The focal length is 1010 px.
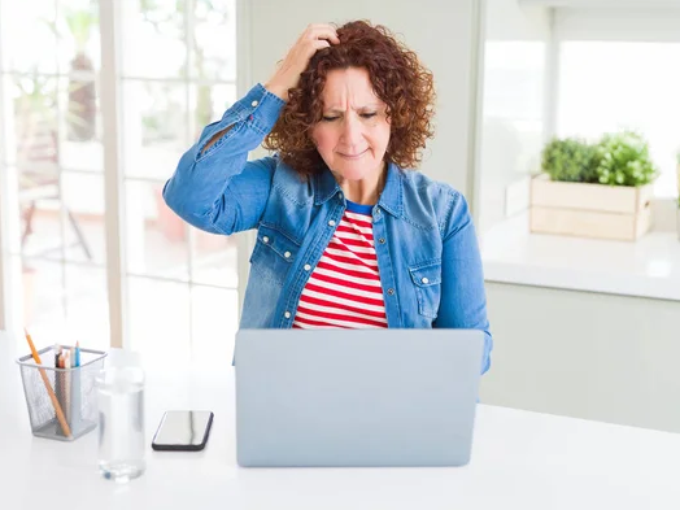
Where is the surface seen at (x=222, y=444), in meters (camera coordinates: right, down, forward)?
(-0.18, 0.29, 1.57)

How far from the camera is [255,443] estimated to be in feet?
4.81

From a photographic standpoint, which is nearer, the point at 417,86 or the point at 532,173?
the point at 417,86

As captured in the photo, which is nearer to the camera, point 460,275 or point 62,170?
point 460,275

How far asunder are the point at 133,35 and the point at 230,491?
2492 millimetres

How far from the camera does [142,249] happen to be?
12.2 feet

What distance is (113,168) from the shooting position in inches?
141

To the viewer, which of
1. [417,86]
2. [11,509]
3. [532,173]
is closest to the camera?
[11,509]

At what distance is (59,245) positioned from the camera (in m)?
3.93

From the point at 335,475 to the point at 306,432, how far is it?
74 millimetres

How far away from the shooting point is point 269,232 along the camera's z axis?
197cm

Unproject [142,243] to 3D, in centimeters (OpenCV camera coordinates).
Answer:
(-73, -4, 371)

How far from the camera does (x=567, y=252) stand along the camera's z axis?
9.82 ft

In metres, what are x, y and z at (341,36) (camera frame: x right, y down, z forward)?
(0.00, -0.40, 1.86)

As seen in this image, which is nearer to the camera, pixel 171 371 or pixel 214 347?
pixel 171 371

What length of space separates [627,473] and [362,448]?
39cm

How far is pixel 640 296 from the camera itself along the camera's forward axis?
273cm

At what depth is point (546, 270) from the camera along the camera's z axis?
279 centimetres

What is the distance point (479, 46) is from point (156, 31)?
3.98 feet

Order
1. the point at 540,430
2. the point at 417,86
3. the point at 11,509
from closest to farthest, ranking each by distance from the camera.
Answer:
the point at 11,509
the point at 540,430
the point at 417,86

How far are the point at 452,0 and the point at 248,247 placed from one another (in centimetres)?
103

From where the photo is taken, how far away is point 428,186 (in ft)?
6.47

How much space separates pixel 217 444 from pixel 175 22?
2230 millimetres
